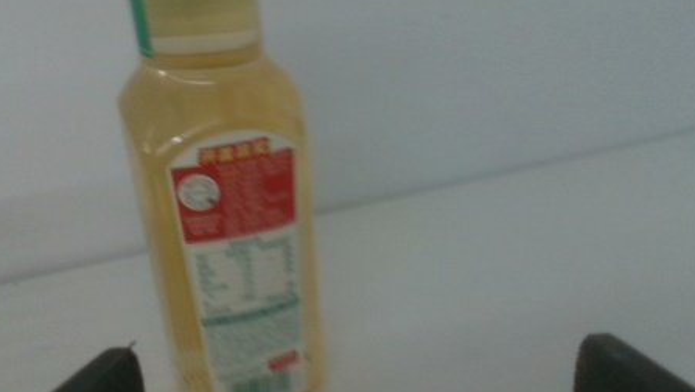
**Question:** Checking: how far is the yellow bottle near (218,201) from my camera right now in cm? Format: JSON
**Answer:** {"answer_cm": 23}

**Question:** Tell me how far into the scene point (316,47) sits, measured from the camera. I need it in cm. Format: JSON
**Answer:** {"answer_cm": 39}

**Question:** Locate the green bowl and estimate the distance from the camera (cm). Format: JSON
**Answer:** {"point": null, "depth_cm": null}

